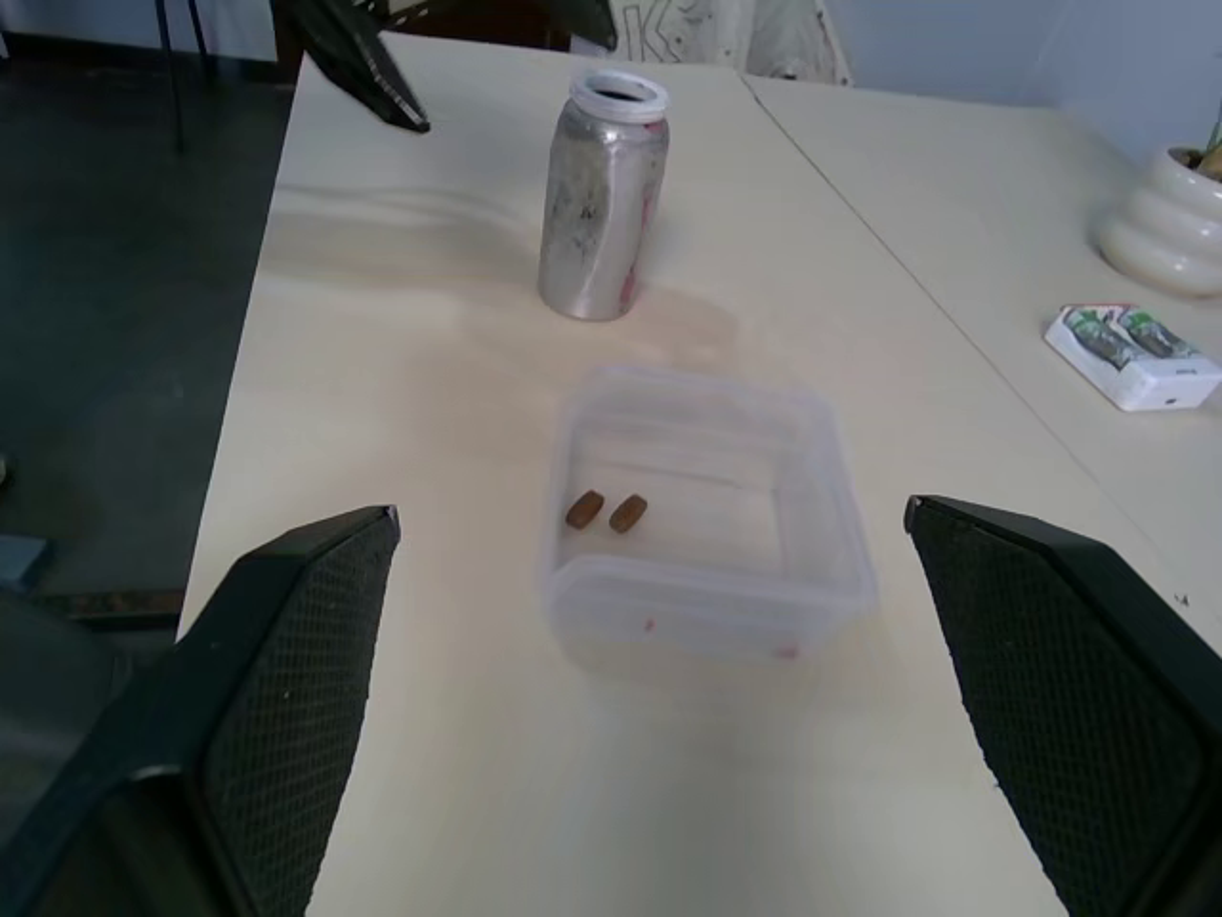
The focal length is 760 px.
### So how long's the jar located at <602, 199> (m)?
0.127 meters

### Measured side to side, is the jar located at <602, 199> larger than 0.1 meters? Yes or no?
no

